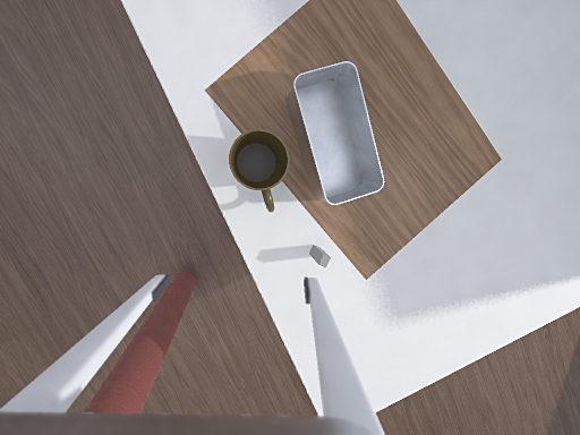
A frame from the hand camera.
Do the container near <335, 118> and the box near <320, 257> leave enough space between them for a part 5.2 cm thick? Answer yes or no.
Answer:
yes
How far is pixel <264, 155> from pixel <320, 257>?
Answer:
17.7 cm
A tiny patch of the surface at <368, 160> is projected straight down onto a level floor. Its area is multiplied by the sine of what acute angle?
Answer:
0°
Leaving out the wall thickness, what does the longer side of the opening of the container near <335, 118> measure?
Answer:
17.5 cm
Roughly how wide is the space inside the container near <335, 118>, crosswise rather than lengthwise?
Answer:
8.5 cm
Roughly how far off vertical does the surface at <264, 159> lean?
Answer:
90°
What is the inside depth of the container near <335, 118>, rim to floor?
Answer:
8.0 cm
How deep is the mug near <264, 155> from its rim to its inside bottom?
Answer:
9.1 cm
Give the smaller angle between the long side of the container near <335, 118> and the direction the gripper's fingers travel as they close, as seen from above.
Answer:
72°
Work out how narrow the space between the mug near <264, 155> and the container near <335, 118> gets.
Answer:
3.3 cm
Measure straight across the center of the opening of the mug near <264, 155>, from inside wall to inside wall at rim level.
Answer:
7.2 cm
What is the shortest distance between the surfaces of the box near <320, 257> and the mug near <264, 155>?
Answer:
9.5 cm
